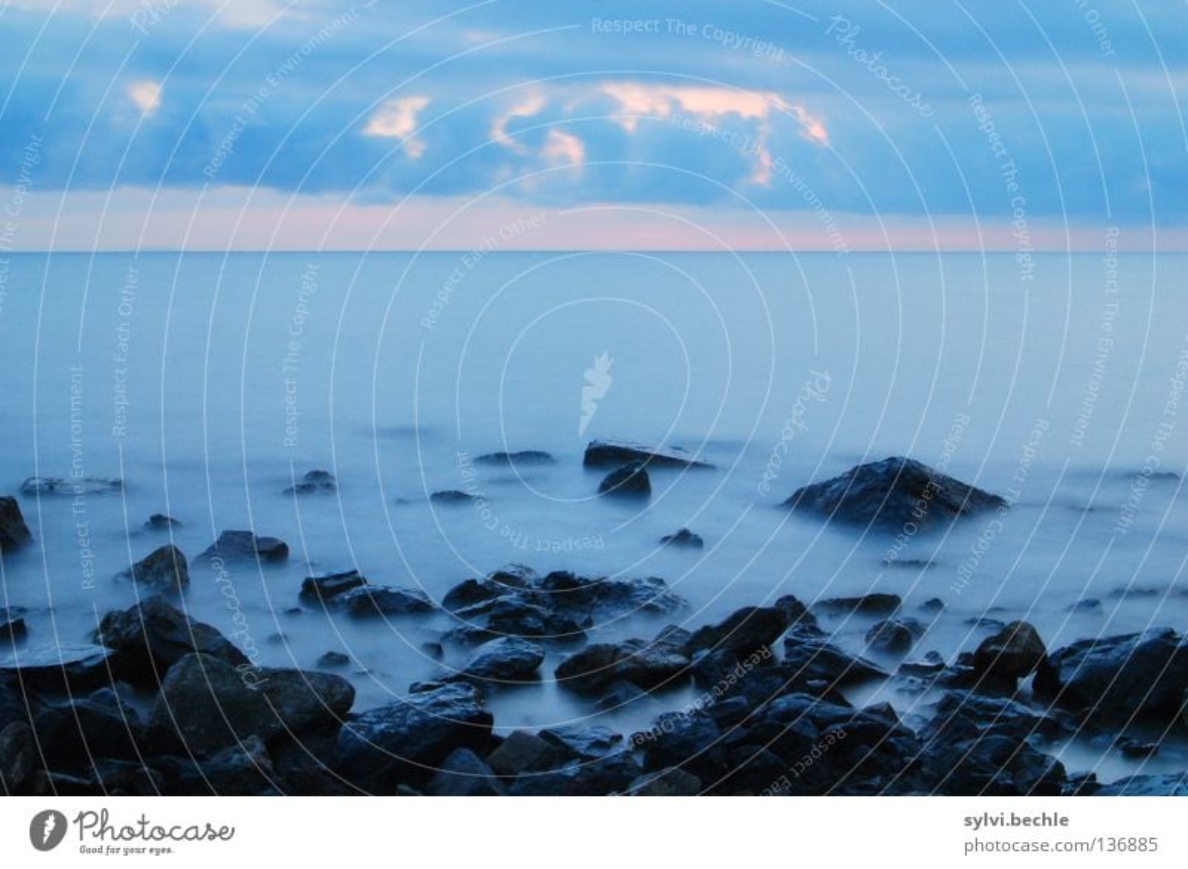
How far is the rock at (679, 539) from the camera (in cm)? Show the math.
Edges: (660, 539), (704, 541)
Real size ~ 35.8 cm
Apparent size = sqrt((704 - 660)**2 + (541 - 539)**2) = 44 px
Focal length ~ 1540 px
Distance from the camera = focal length * real size / apparent size = 1540 * 35.8 / 44 = 1253.0 cm
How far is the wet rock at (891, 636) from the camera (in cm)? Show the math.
Edges: (865, 636), (922, 636)
Real size ~ 37.4 cm
Apparent size = 922 - 865 = 57 px
Distance from the camera = focal length * real size / apparent size = 1540 * 37.4 / 57 = 1010.5 cm
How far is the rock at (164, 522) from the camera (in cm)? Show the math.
Edges: (145, 521), (180, 524)
Real size ~ 29.7 cm
Apparent size = sqrt((180 - 145)**2 + (524 - 521)**2) = 35 px
Distance from the camera = focal length * real size / apparent size = 1540 * 29.7 / 35 = 1306.8 cm
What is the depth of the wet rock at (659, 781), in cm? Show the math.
Edges: (629, 786), (701, 786)
Real size ~ 37.1 cm
Apparent size = 701 - 629 = 72 px
Distance from the camera = focal length * real size / apparent size = 1540 * 37.1 / 72 = 793.5 cm
